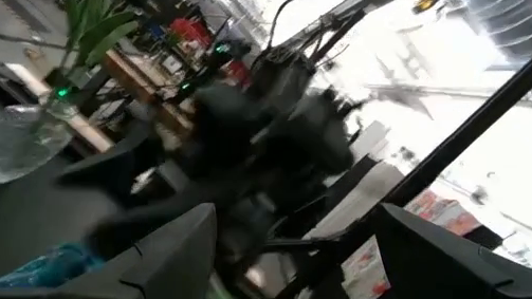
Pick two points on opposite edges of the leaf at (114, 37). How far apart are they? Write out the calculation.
Physical size ≈ 7.6 cm
Edges: (86, 64), (132, 21)
Size in pixels = √((132 - 86)² + (64 - 21)²) = 63 px
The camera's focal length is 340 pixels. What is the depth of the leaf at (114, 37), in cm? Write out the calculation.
Distance from the camera = focal length × physical size / size in pixels = 340 × 7.6 / 63 = 41.0 cm
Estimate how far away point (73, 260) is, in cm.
27.0
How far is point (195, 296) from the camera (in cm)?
8.5
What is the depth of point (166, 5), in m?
5.021
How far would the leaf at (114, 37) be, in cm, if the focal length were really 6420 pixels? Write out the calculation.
Distance from the camera = focal length × physical size / size in pixels = 6420 × 7.6 / 63 = 774.5 cm
